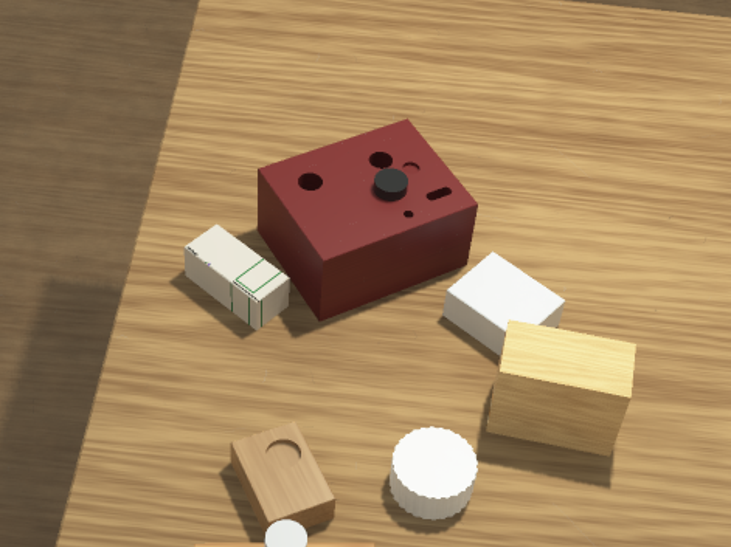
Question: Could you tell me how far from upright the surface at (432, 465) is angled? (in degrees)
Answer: 90°

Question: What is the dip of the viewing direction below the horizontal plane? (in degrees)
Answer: 48°

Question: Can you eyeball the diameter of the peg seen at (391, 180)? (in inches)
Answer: 1.0 inches

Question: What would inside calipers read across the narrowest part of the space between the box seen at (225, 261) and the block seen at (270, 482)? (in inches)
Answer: 4.1 inches

